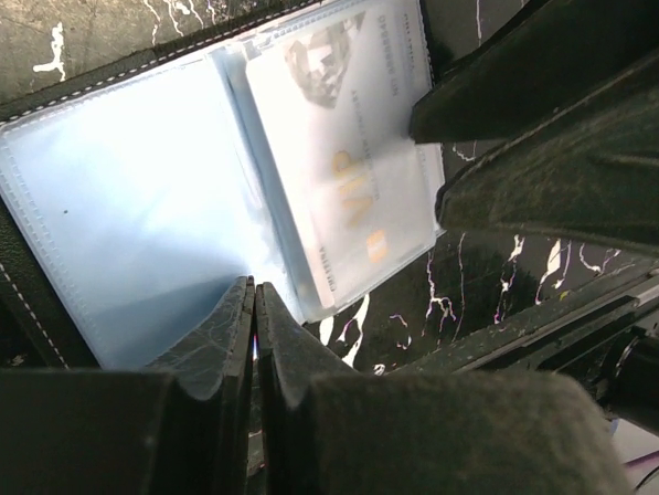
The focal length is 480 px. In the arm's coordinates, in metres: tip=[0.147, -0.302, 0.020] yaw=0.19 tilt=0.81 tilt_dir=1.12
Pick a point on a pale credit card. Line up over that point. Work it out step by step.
Pale credit card: pixel (336, 97)
Where the gripper would land: (239, 283)
Error right in the image ≈ 0.024 m
Error up in the image ≈ 0.058 m
Image right, in the arm's axes = (cos(yaw), sin(yaw)) = (cos(0.19), sin(0.19)) = (0.982, 0.189)
Image up, in the arm's axes = (-sin(yaw), cos(yaw)) = (-0.189, 0.982)
Move = error right × image right + error up × image up = 0.024 × (0.982, 0.189) + 0.058 × (-0.189, 0.982) = (0.013, 0.061) m
Target = tip + move = (0.147, -0.302) + (0.013, 0.061) = (0.160, -0.241) m
Distance to move = √(0.013² + 0.061²) = 0.062 m
Lined up before moving (within 0.02 m)? 0.062 ≥ 0.02, so no
